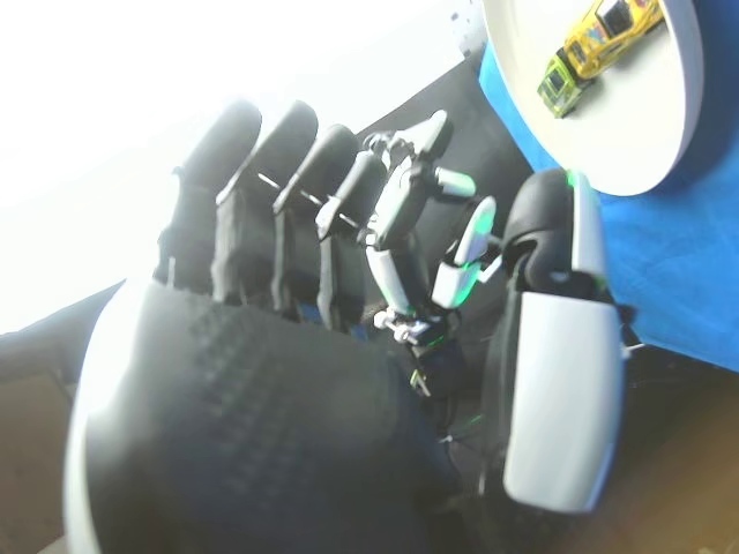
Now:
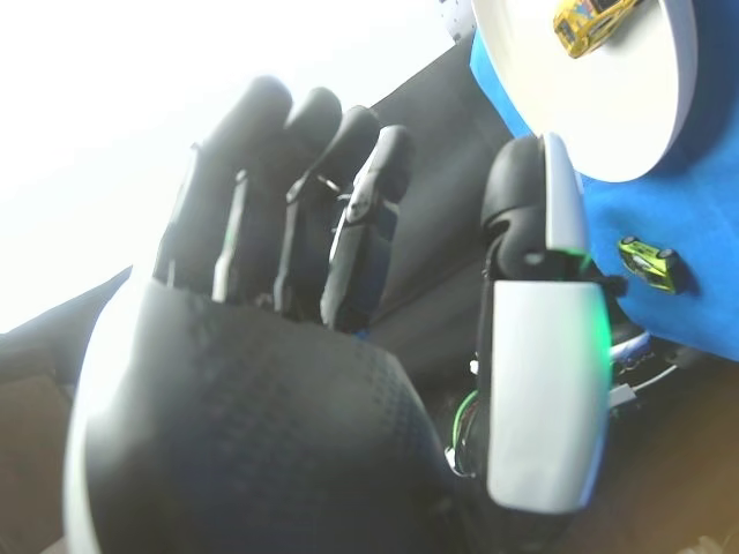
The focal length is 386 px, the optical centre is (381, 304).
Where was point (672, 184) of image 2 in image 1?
[674, 200]
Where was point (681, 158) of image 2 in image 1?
[684, 177]
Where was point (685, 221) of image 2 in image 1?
[686, 236]
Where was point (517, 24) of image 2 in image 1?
[528, 44]
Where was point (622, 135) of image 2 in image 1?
[628, 153]
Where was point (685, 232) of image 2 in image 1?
[686, 247]
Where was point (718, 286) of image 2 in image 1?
[717, 299]
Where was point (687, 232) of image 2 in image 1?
[688, 247]
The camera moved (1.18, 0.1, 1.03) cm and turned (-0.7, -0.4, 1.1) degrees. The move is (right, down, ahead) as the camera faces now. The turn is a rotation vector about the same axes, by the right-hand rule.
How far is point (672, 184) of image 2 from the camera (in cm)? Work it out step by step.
In image 1: (674, 200)
Lens distortion: too large to triangulate
Depth by eye ~ 28.0 cm
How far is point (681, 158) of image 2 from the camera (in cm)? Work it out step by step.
In image 1: (684, 177)
Lens distortion: too large to triangulate
Depth by eye ~ 25.5 cm
